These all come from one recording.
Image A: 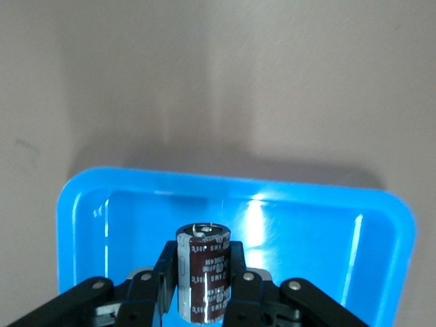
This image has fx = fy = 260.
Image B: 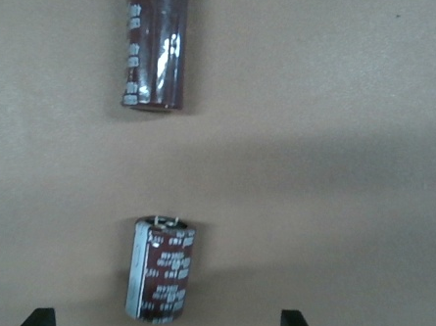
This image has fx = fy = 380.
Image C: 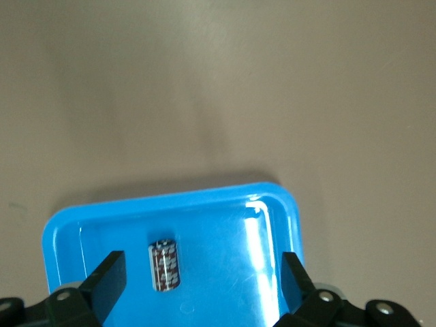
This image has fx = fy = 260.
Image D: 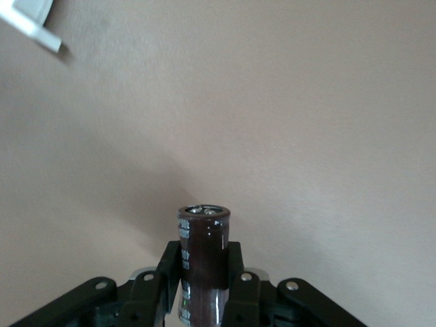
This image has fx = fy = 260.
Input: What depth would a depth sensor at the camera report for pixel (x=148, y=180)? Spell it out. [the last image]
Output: one hundred eighty-nine millimetres
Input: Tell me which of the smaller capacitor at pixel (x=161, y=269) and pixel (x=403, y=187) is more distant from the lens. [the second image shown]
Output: pixel (x=403, y=187)
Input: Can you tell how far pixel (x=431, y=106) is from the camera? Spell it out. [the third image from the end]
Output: two hundred nine millimetres
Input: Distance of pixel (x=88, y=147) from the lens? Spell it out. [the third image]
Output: two hundred ninety millimetres
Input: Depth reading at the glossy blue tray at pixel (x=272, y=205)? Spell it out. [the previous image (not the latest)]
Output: two hundred ninety-two millimetres
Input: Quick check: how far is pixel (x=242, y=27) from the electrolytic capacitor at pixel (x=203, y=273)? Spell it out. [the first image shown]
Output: one hundred sixty-nine millimetres
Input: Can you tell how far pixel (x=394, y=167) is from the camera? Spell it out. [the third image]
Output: three hundred eight millimetres
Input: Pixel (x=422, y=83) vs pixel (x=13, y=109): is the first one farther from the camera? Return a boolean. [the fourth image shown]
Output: true
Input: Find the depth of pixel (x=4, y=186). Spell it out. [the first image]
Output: two hundred thirteen millimetres
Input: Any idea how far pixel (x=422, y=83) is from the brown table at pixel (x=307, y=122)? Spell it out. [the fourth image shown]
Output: ninety-six millimetres
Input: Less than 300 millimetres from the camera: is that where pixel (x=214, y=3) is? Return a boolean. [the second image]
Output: true
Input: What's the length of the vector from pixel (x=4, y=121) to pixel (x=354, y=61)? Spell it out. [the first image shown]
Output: two hundred seventy-two millimetres
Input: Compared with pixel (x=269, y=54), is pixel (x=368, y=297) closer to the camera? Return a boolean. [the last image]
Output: false
